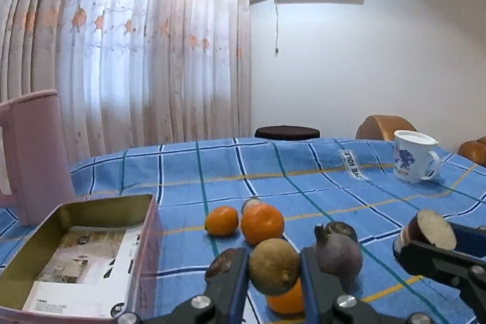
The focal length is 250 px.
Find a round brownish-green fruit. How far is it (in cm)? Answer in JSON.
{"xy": [273, 265], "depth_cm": 10.5}
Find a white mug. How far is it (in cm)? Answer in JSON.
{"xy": [416, 160], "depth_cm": 44.8}
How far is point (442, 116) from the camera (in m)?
2.217
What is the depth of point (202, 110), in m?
1.769
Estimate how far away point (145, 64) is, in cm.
114.4
